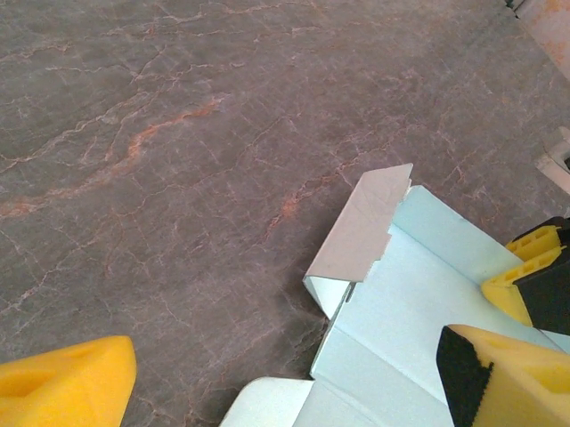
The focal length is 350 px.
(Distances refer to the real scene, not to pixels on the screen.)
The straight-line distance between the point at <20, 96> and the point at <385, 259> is twenty-seven centimetres.
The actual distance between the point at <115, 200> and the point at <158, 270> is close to five centimetres.
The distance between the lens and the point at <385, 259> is twenty-six centimetres.
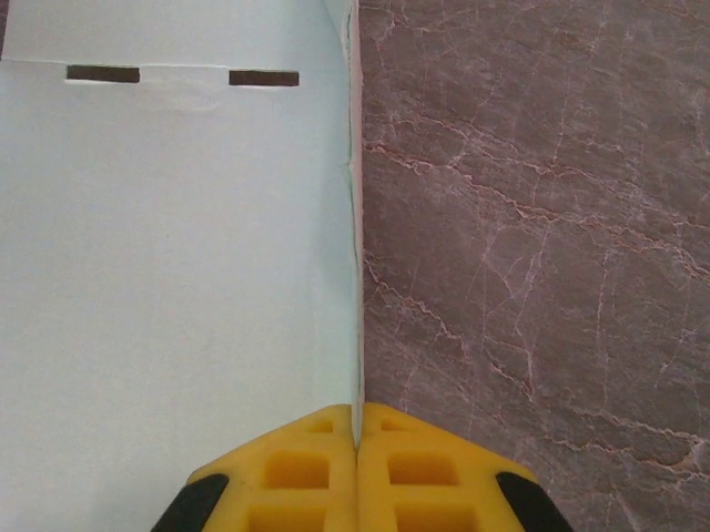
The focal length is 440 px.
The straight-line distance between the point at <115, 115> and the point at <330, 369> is nine centimetres.
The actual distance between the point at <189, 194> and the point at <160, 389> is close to five centimetres.
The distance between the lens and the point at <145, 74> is thirteen centimetres.
